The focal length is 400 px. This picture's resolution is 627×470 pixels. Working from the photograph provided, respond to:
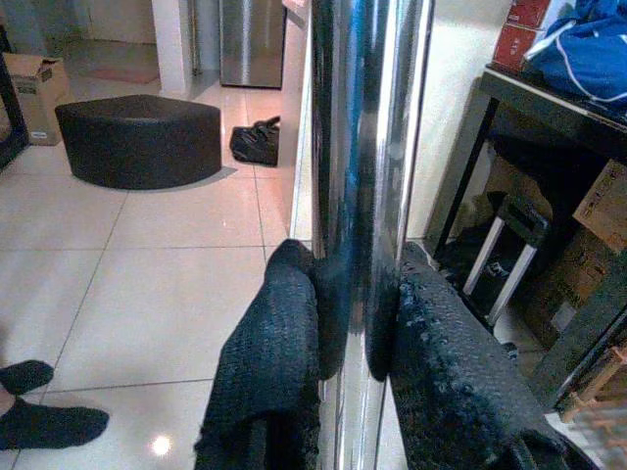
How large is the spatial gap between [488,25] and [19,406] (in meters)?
1.447

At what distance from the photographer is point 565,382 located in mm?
873

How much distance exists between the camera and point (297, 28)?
3.820 ft

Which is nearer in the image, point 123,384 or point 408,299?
point 408,299

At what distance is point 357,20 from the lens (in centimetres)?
6.4

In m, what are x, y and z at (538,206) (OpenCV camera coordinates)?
(0.597, -0.064, 1.041)

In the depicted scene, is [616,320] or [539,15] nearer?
[616,320]

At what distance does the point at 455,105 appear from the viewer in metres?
1.186

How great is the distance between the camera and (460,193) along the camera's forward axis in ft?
4.003

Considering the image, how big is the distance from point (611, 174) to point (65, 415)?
4.189 feet

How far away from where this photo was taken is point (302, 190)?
1.294 m

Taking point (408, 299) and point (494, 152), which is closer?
point (408, 299)

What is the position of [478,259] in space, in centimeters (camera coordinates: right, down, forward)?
(44.0, 8.0, 104.8)

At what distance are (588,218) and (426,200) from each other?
512 millimetres

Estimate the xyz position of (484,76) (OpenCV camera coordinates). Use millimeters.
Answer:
(481, -432, 1102)

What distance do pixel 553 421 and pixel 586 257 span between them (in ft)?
1.293

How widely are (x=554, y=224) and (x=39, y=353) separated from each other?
1312 millimetres

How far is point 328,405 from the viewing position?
0.095 m

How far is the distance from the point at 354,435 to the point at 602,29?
109.9 centimetres

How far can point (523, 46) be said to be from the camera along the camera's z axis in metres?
1.007

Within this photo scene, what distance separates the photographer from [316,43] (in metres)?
0.069

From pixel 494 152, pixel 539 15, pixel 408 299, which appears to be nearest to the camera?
pixel 408 299

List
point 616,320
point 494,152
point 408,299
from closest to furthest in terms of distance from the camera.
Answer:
point 408,299
point 616,320
point 494,152
